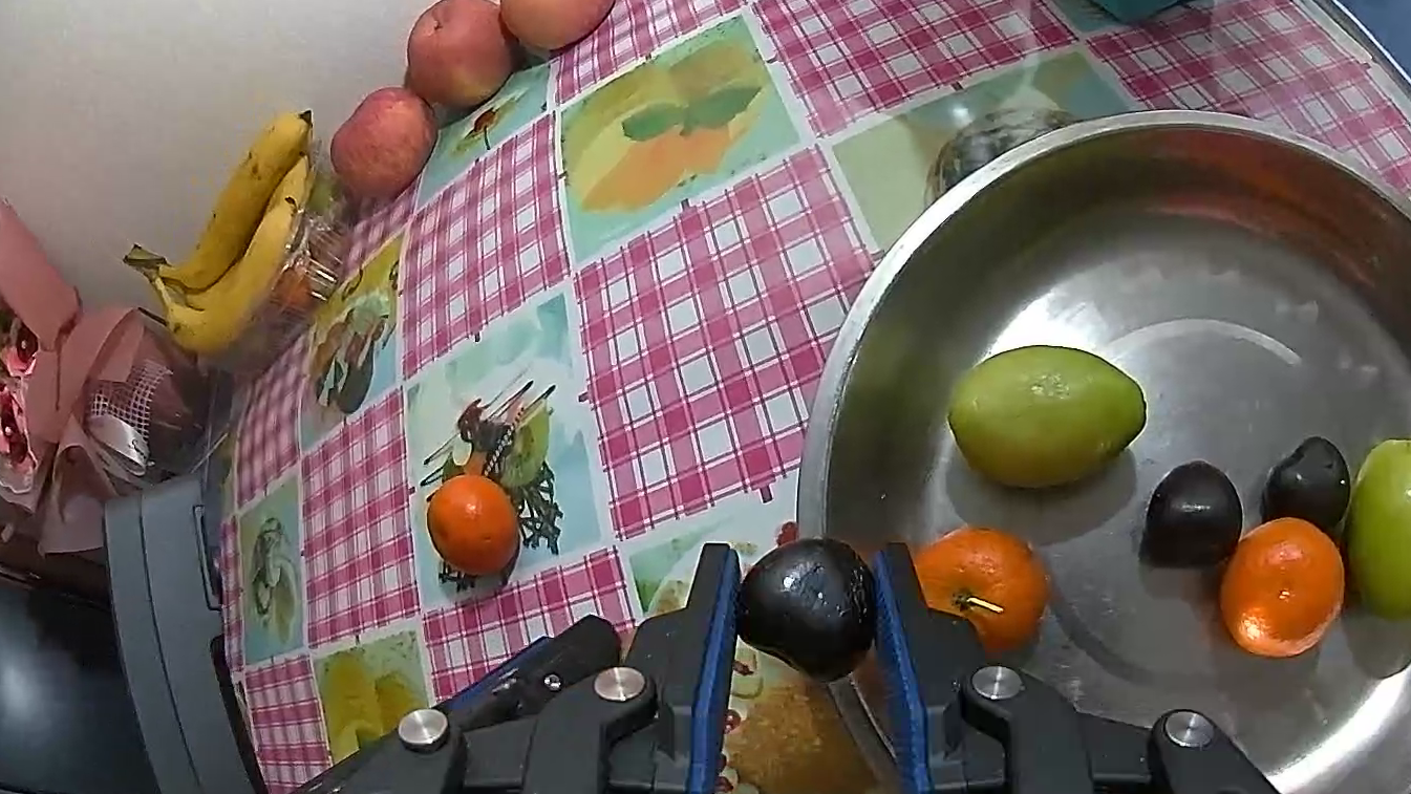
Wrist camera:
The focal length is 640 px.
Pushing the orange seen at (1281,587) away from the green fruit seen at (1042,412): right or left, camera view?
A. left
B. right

B.

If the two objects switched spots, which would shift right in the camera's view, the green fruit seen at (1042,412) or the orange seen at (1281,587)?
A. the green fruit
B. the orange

A.

